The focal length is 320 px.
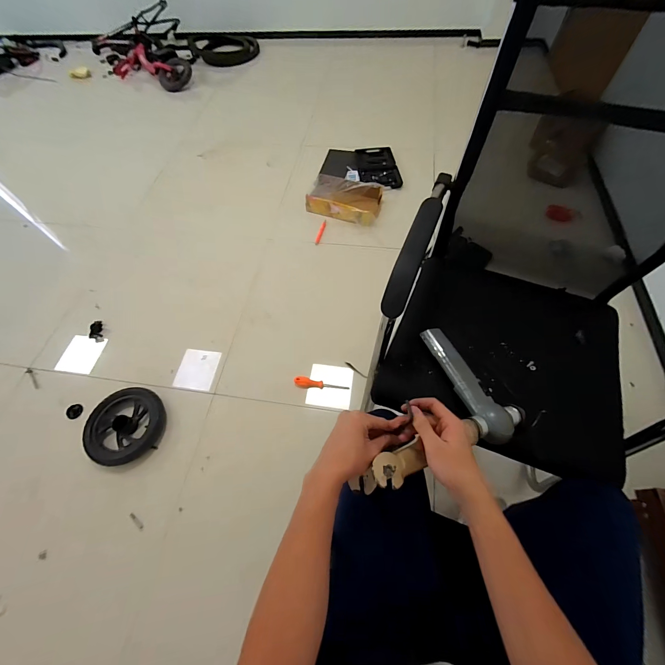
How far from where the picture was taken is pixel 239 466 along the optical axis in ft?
3.49

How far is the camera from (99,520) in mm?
981

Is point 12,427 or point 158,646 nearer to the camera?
point 158,646

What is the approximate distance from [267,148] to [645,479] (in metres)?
2.23

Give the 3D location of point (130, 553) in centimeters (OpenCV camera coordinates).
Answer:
(-60.3, 66.1, 94.4)

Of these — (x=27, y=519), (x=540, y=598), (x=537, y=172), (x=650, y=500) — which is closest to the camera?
(x=540, y=598)

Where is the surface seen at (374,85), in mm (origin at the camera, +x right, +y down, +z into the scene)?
(307, -1789, 2286)

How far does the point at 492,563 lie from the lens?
1.129 feet

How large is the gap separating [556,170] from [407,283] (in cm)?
144.7

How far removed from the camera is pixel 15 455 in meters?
1.13

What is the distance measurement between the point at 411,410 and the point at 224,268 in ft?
4.52

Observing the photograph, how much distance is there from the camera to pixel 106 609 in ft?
2.89

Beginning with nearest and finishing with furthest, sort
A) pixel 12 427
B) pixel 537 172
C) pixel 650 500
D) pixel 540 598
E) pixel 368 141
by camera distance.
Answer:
pixel 540 598 → pixel 650 500 → pixel 12 427 → pixel 537 172 → pixel 368 141

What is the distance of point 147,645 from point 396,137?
2402mm

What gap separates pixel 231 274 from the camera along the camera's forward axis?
5.099 ft

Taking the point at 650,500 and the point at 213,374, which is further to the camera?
the point at 213,374

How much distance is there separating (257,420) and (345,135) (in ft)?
5.62

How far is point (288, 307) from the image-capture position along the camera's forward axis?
1.28 m

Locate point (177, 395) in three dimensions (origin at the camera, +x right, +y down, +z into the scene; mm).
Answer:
(-563, 230, 1144)

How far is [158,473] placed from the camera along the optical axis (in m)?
1.04

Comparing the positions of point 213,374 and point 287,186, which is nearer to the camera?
point 213,374

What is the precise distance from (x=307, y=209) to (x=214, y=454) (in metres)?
1.20

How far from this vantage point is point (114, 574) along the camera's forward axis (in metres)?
0.92
